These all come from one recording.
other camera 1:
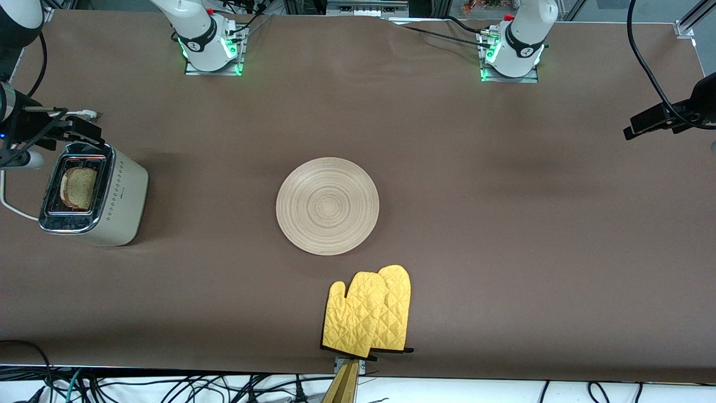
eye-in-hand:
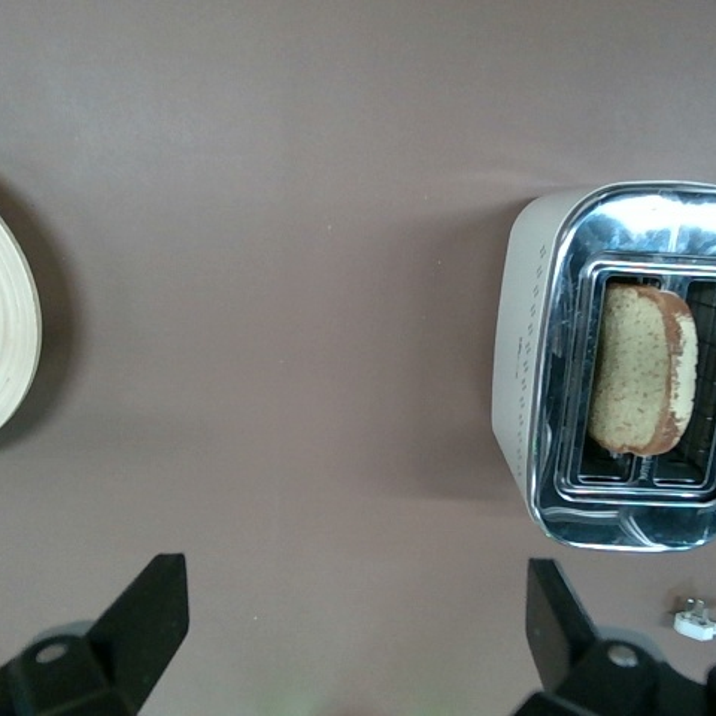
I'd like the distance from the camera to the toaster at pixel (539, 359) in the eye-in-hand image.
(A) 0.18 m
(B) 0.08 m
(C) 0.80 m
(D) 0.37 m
D
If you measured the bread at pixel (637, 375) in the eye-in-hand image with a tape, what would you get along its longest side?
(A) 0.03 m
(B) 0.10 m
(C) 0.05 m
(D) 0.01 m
B
